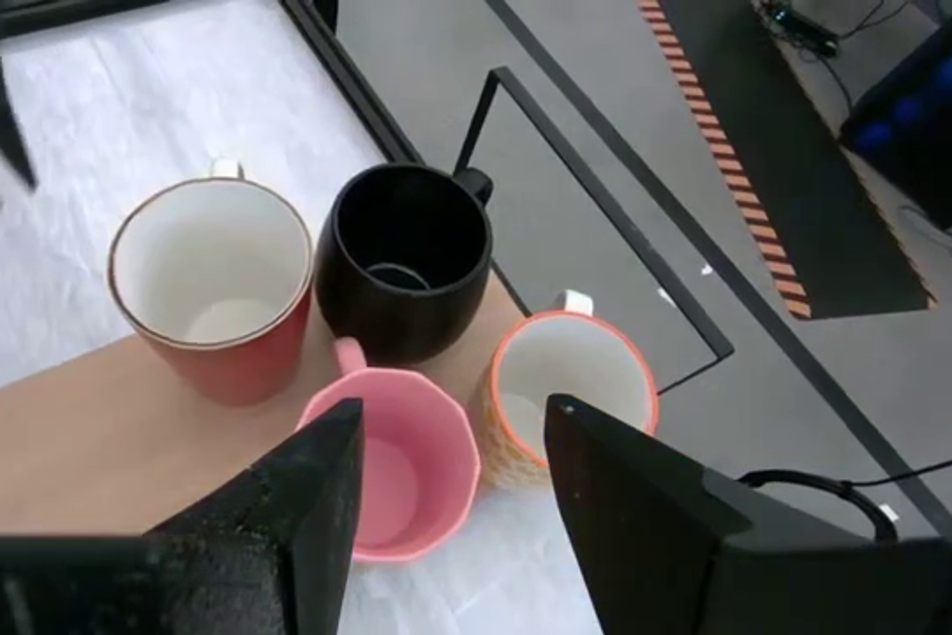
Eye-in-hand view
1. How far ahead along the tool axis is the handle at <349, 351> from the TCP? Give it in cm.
19
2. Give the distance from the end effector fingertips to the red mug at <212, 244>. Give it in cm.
21
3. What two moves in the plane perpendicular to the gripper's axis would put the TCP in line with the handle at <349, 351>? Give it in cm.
left 4, then down 7
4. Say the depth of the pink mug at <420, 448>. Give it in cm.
32
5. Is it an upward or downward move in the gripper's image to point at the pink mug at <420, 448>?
down
